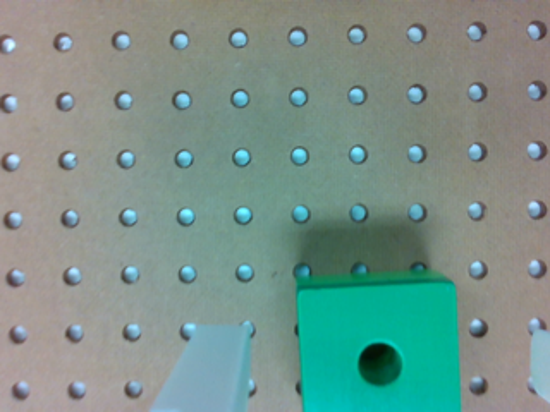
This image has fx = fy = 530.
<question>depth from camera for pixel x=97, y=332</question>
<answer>Approximately 228 mm</answer>
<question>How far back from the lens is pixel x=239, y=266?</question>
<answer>Approximately 227 mm</answer>
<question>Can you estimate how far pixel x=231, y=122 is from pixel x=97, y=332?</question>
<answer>Approximately 107 mm</answer>
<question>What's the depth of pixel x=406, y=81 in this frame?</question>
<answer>Approximately 223 mm</answer>
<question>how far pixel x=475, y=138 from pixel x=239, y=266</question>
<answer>Approximately 114 mm</answer>
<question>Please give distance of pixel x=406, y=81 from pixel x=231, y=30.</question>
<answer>Approximately 77 mm</answer>
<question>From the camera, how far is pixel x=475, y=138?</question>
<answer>Approximately 223 mm</answer>
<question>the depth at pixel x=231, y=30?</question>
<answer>Approximately 223 mm</answer>
